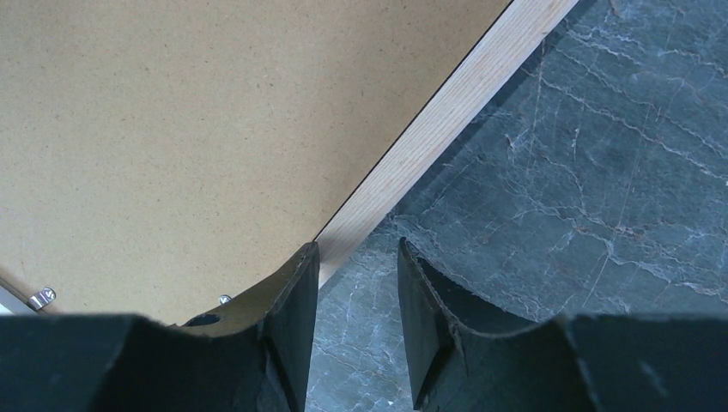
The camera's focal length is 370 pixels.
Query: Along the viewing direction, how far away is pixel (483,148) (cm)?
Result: 14.8 cm
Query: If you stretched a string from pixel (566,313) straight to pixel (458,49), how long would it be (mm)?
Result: 121 mm
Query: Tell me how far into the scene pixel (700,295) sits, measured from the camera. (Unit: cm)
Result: 14.9 cm
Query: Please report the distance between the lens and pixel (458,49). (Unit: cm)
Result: 13.1 cm
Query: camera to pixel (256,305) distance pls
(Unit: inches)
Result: 3.2 in
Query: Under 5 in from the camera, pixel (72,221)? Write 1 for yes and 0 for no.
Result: 0
